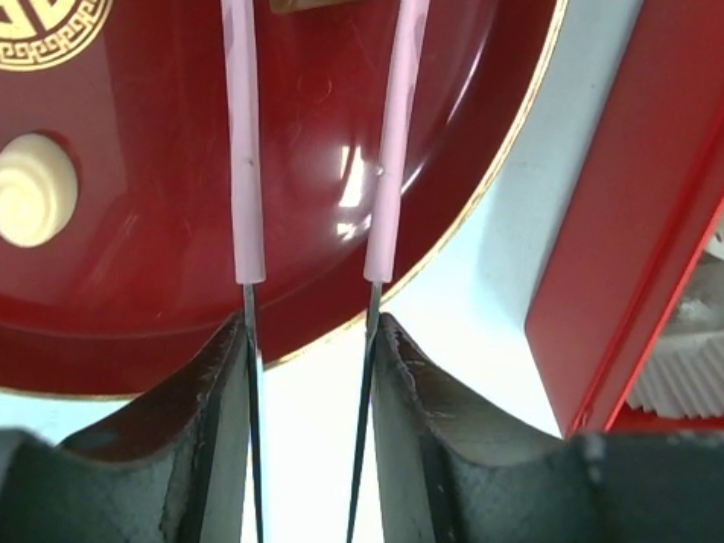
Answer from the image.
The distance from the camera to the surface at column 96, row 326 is 0.23 m.
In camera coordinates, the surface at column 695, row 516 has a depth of 0.03 m.
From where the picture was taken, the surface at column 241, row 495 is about 0.10 m away.
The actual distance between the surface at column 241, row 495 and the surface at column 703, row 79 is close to 0.13 m.
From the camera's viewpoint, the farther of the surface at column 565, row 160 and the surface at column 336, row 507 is the surface at column 336, row 507.
